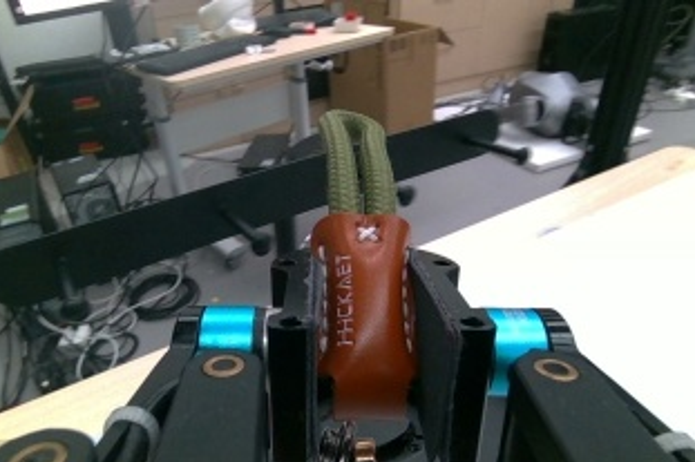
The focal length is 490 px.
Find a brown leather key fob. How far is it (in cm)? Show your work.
Position in the image: (358, 320)
Edges: (311, 269), (405, 262)
Apparent size = sqrt((405 - 311)**2 + (269 - 262)**2) = 94 px
True size ~ 1.9 cm
Depth = focal length * true size / apparent size = 490 * 1.9 / 94 = 9.9 cm
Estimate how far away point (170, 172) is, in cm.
175.5
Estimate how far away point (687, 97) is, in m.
2.922
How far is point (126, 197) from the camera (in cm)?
215.9
